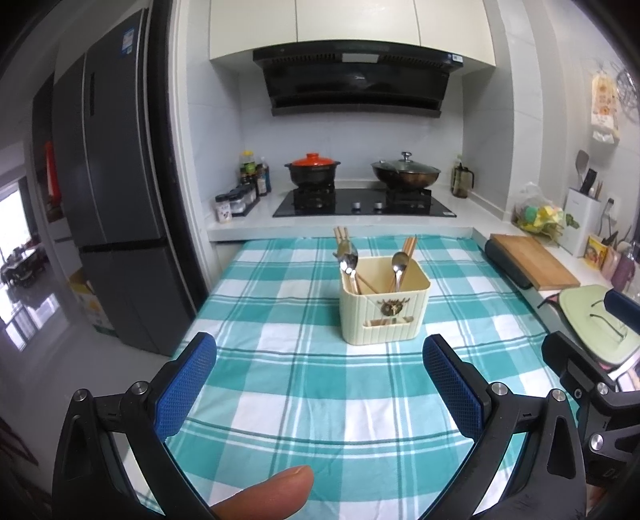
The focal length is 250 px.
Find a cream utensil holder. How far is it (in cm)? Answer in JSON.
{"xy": [385, 317], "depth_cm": 41.1}
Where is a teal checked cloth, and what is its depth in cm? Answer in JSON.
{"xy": [287, 396], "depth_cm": 35.8}
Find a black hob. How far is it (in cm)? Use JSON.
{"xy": [327, 199], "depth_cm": 102.6}
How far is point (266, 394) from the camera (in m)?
0.361
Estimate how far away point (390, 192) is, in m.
1.063
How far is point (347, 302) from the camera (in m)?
0.410
